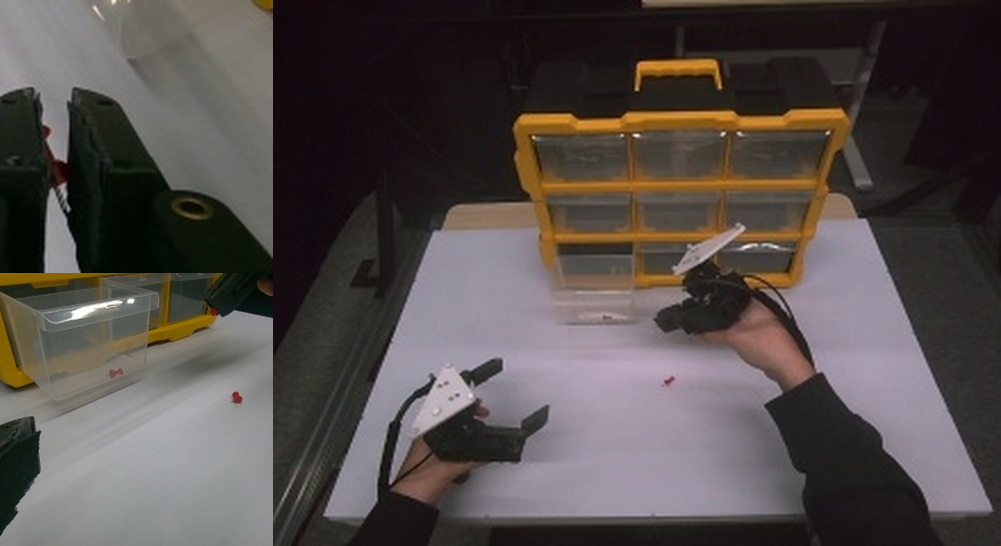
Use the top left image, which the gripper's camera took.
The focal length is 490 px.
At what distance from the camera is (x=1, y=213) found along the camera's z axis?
67 mm

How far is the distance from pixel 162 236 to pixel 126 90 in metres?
0.152

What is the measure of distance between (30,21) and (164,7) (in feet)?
0.254

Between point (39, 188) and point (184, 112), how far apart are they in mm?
147

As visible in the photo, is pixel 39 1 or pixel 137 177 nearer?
pixel 137 177

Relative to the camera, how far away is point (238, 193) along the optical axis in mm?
205

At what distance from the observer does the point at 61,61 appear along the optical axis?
0.720 ft

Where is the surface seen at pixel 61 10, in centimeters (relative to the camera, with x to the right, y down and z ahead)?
(-3.5, -6.1, 23.0)

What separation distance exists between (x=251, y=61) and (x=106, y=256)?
167 millimetres

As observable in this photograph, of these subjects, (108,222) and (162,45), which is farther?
(162,45)

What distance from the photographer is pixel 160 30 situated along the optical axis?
19.2 cm

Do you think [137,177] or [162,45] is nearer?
[137,177]

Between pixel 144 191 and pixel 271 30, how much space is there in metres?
0.178

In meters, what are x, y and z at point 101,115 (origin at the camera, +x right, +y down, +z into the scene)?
(-0.007, -0.004, 0.092)

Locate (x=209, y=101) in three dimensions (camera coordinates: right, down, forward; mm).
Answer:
(29, -15, 219)

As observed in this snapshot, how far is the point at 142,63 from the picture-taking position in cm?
22.3

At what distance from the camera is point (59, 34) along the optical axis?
0.737 feet

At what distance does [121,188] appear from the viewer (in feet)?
0.247

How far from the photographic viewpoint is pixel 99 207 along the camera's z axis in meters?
0.076

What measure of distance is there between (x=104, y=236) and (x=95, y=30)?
16.4 cm

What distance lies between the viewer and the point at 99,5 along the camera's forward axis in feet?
0.679
